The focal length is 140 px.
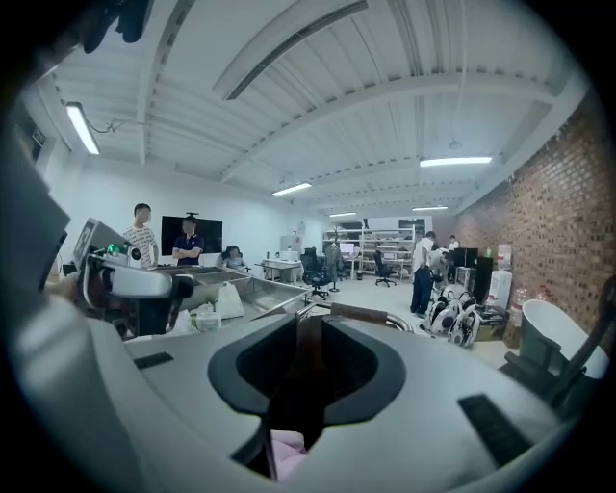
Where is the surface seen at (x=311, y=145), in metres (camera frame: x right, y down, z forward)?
(0.048, -1.665, 2.228)

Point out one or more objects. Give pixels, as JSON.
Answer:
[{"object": "cloth", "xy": [287, 467]}]

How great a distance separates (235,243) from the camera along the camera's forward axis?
3621mm

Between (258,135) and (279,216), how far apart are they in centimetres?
296.3

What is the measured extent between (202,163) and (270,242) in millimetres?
2866

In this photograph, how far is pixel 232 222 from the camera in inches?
139.90

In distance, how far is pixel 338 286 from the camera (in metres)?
4.090

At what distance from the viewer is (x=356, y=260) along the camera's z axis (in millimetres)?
4949

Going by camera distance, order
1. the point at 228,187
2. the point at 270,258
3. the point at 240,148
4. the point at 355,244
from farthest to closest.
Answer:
the point at 355,244, the point at 270,258, the point at 228,187, the point at 240,148

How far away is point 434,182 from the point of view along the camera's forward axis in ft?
9.578

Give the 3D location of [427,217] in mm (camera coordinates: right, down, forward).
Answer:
(4206, -886, 4219)

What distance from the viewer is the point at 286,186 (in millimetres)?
4028

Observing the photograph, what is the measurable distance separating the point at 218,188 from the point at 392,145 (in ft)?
12.946

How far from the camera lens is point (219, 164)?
2.641 metres

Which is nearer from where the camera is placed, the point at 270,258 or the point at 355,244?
the point at 270,258

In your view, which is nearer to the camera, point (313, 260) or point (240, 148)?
point (240, 148)

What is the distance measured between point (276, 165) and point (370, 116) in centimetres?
206.1

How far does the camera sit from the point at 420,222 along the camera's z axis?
430.6 cm
